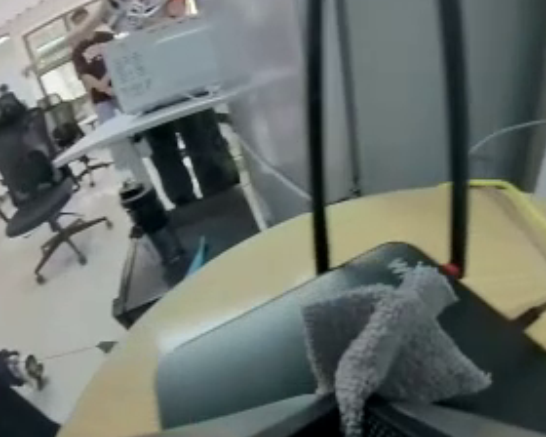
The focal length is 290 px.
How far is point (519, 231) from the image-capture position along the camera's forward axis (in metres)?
0.210

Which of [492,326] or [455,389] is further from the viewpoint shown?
[492,326]

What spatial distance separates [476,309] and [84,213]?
10.406 feet

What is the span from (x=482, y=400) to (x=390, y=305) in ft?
0.202

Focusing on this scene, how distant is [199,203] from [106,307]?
1.022 meters

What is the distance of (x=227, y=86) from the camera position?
0.691m

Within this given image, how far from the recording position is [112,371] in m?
0.216

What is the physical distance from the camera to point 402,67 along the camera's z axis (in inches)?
13.05

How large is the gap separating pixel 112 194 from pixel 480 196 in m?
3.186

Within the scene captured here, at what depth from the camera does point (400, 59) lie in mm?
326

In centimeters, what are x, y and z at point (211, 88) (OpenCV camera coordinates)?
(-20.5, -41.2, 93.8)

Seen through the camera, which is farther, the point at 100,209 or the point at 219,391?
the point at 100,209

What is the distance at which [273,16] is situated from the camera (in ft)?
1.033

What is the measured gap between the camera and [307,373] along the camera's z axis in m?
0.126

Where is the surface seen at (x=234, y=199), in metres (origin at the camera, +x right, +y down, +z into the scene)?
(-0.114, -0.056, 0.904)

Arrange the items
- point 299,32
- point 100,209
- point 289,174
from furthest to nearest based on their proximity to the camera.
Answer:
point 100,209 → point 289,174 → point 299,32

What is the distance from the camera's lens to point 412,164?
0.407m

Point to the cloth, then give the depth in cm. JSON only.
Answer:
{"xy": [392, 336], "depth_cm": 9.3}
